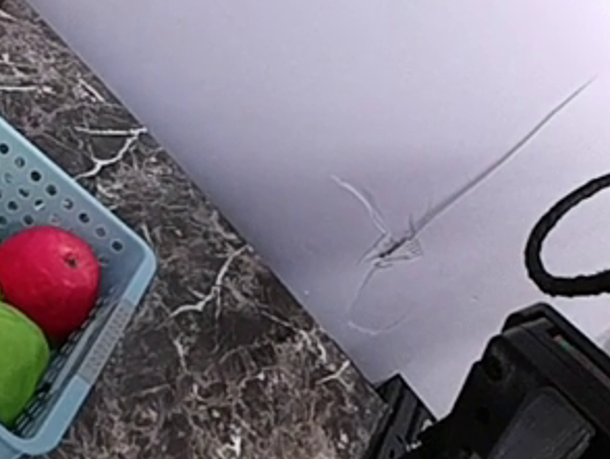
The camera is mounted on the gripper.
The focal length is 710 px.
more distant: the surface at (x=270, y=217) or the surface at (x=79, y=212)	the surface at (x=270, y=217)
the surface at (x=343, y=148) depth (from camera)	0.802 metres
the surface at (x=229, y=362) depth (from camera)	0.611 metres
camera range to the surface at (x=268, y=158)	0.831 metres
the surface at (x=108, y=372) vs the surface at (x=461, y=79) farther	the surface at (x=461, y=79)
